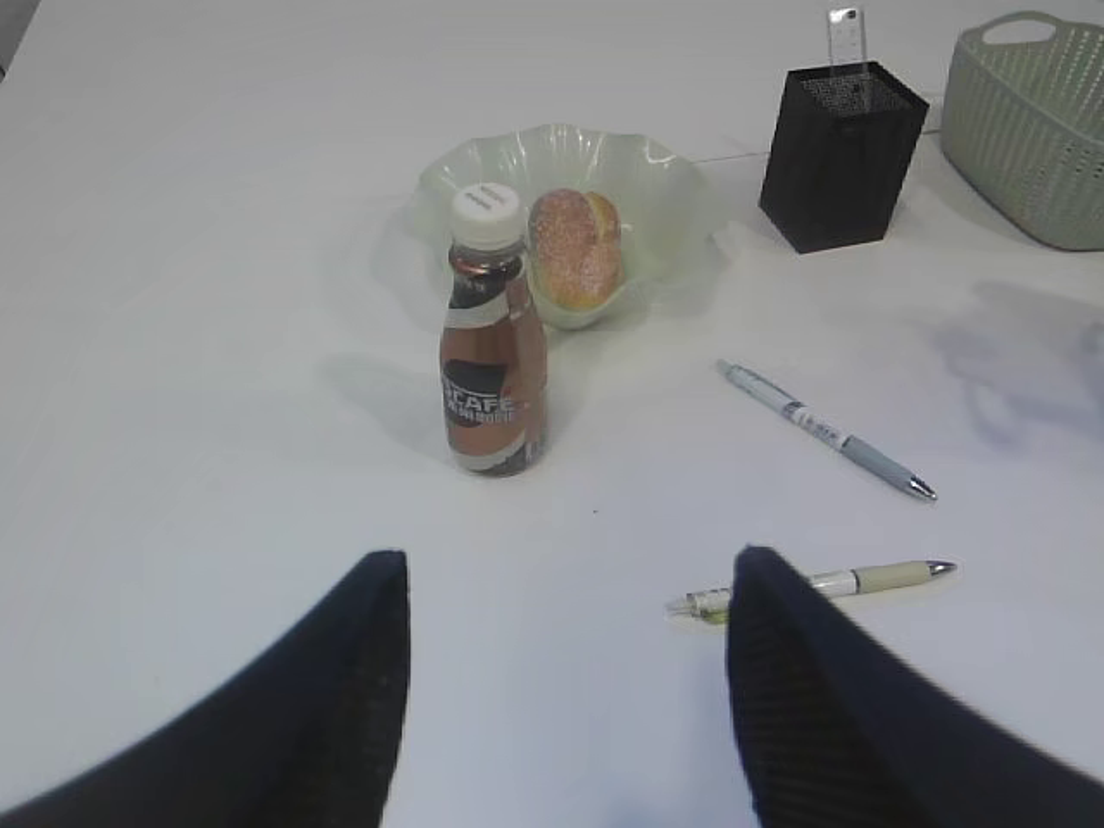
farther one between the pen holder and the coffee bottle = pen holder
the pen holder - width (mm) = 94
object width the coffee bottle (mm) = 49
